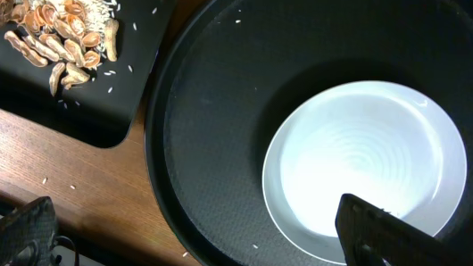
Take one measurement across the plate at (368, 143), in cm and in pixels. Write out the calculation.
Physical size ≈ 19.4 cm
Opposite edges: (264, 198), (461, 137)
Size in the image = √((461 - 264)² + (198 - 137)²) = 206 px
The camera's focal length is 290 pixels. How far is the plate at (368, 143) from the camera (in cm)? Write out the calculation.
Distance from the camera = focal length × physical size / size in the image = 290 × 19.4 / 206 = 27.3 cm
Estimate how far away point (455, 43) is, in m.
0.266
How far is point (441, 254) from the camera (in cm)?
5.8
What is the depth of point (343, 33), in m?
0.272
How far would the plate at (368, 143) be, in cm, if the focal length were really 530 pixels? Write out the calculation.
Distance from the camera = focal length × physical size / size in the image = 530 × 19.4 / 206 = 49.9 cm
